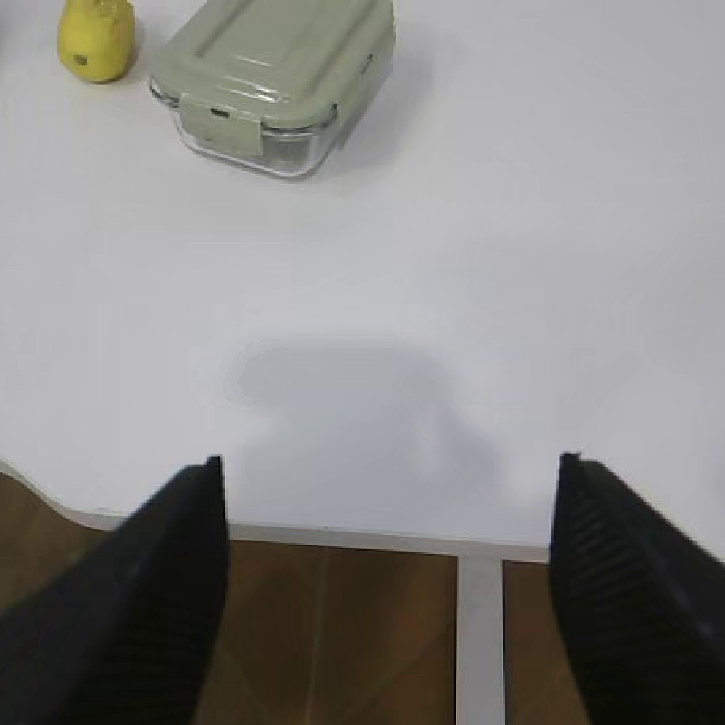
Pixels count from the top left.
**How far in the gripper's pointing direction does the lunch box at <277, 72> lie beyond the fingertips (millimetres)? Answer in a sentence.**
Ignoring sideways offset, the lunch box at <277, 72> is ahead of the fingertips along the approach axis by 333 millimetres.

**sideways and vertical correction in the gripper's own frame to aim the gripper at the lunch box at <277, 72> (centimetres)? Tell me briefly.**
Go 5.1 centimetres to the left and 3.8 centimetres up.

